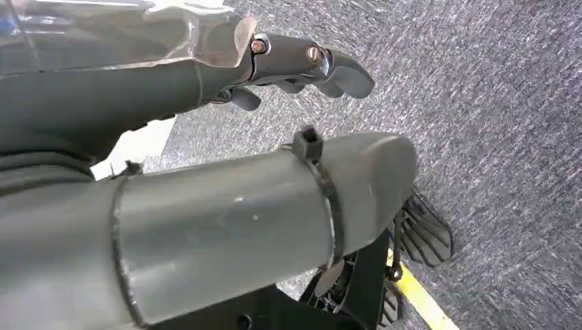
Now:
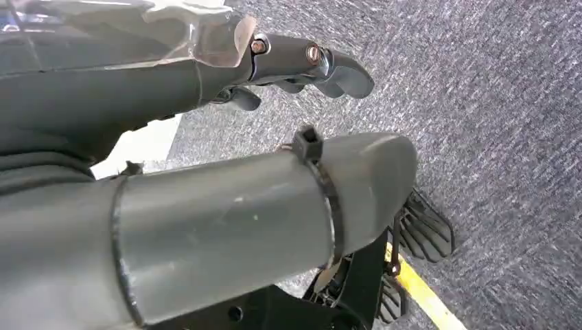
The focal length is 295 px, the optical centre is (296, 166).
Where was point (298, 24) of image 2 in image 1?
[301, 22]
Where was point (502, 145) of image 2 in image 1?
[505, 151]
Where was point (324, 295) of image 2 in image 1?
[326, 299]
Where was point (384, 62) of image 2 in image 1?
[387, 64]
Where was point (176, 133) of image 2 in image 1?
[172, 129]
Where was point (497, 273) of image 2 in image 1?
[495, 280]
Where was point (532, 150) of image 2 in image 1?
[535, 158]
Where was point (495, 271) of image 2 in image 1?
[493, 277]
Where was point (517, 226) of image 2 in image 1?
[517, 233]
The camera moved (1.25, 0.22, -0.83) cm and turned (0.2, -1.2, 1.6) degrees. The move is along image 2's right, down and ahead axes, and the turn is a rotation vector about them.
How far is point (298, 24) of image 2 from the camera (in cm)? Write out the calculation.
Match in image 1: (301, 22)
Lens distortion: small
Corrected for the turn = (301, 22) rotated by (-0.2, 1.2, -1.6) degrees = (303, 23)
Shift in x = 303 - 298 = 5 px, too small to triangulate
Depth by eye: about 76.0 cm
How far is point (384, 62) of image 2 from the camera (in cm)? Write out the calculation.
Match in image 1: (387, 64)
Lens distortion: small
Corrected for the turn = (387, 64) rotated by (-0.2, 1.2, -1.6) degrees = (391, 62)
Shift in x = 391 - 384 = 7 px, too small to triangulate
Depth by eye: about 61.1 cm
